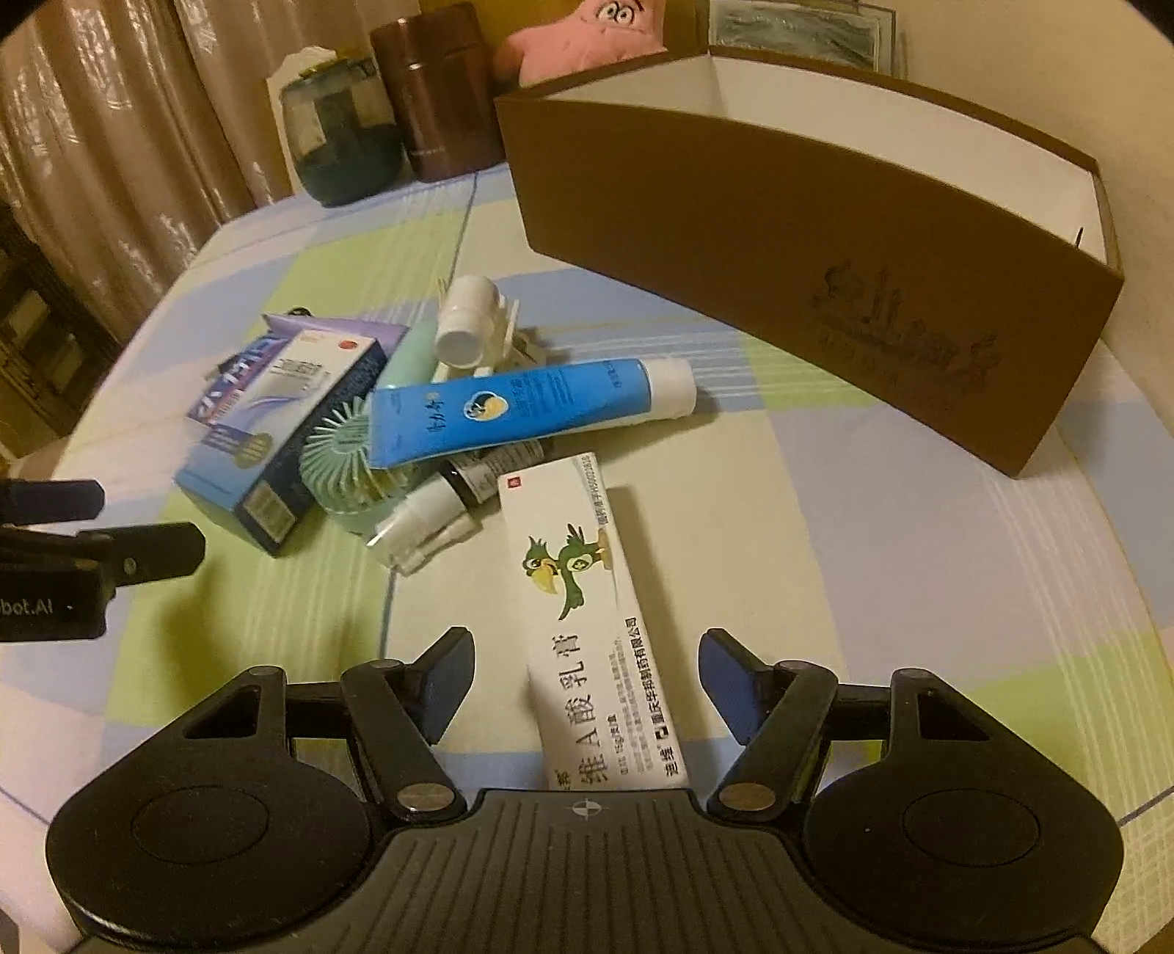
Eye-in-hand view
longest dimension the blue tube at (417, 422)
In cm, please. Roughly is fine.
14 cm
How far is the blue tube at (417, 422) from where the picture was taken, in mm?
220 mm
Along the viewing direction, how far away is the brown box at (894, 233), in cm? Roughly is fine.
17 cm
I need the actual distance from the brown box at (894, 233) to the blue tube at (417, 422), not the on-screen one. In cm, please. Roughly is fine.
21 cm
